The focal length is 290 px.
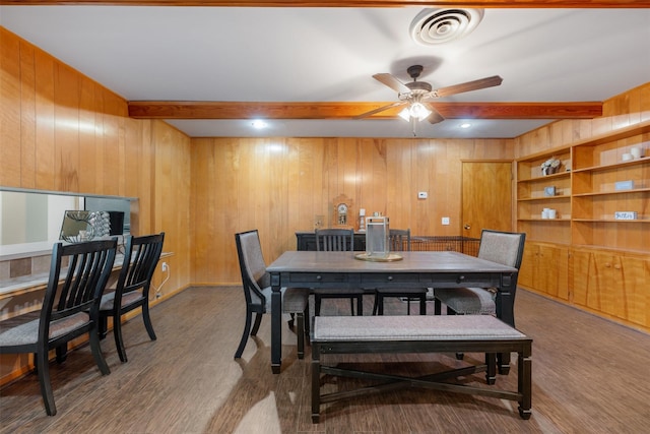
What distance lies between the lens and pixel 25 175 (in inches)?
83.1

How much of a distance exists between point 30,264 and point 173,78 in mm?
1889

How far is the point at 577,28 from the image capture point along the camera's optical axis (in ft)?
6.41

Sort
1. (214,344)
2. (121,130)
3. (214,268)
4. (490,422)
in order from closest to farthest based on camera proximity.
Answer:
(490,422), (214,344), (121,130), (214,268)

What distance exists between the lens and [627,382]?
6.32 ft

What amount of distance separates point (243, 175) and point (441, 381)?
3877 mm

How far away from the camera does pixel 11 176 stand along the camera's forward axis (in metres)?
2.01

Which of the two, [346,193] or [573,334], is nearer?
[573,334]

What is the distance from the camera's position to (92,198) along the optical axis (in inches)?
132

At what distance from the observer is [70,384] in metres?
1.91

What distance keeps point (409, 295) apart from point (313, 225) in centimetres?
237

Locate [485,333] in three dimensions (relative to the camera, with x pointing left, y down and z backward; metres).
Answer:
(-0.88, 0.64, -1.58)

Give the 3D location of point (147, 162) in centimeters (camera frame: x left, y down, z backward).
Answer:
(218, -67, -355)

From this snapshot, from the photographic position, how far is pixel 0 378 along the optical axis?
6.15ft

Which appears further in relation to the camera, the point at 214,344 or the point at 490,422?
the point at 214,344

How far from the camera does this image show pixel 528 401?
1571mm

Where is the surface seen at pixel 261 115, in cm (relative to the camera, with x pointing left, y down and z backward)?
(72, -116, -329)

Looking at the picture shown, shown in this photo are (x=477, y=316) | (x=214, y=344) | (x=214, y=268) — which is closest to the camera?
(x=477, y=316)

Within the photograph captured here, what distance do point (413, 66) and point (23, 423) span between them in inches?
135

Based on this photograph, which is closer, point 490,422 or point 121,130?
point 490,422

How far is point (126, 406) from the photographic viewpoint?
5.59 ft

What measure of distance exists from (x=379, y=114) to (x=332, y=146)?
139 centimetres

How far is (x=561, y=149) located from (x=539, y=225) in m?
1.18
